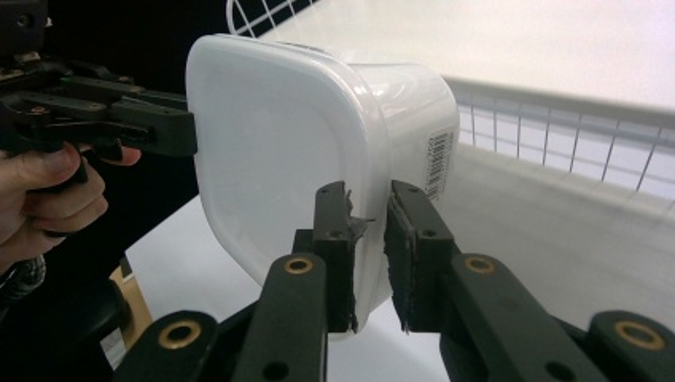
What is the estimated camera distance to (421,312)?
0.076 metres

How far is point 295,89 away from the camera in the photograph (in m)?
0.127

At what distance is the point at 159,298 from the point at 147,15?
809 mm

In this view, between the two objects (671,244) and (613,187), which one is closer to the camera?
(671,244)

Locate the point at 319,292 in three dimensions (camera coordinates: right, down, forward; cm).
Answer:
(-0.3, 1.8, 6.1)

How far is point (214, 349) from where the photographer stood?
0.173 feet

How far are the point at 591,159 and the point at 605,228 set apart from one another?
3.57 inches

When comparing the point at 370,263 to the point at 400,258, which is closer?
the point at 400,258

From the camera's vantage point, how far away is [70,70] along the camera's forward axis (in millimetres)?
207

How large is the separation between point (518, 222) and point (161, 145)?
29.1 centimetres

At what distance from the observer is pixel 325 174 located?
0.448ft

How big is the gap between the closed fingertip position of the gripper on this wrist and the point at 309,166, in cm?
4.2

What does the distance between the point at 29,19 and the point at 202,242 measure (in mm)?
310

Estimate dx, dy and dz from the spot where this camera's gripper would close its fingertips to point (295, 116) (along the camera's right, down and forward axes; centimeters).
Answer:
(-2.5, -3.8, 2.4)

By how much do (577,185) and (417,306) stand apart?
31.6cm

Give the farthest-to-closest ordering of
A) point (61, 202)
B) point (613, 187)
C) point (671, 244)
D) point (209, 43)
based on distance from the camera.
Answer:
point (613, 187) > point (671, 244) > point (61, 202) > point (209, 43)

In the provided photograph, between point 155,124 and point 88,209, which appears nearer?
point 155,124

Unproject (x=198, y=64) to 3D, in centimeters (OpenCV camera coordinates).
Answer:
(-7.2, -6.7, 17.9)

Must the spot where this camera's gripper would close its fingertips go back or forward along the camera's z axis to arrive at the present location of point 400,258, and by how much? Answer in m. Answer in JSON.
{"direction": "back", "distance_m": 0.030}

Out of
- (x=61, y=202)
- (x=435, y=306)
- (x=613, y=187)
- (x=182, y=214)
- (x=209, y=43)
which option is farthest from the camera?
(x=182, y=214)

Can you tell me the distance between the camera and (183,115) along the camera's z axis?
0.184 metres

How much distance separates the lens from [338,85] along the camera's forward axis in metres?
0.104

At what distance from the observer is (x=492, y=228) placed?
0.314 meters

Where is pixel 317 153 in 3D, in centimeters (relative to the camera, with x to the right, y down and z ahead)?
(-0.7, -1.5, 13.5)

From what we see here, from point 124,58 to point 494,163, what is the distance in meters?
0.930

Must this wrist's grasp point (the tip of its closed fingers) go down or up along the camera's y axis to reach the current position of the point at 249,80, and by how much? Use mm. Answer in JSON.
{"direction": "up", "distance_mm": 58}

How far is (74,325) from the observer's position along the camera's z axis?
1.280 feet
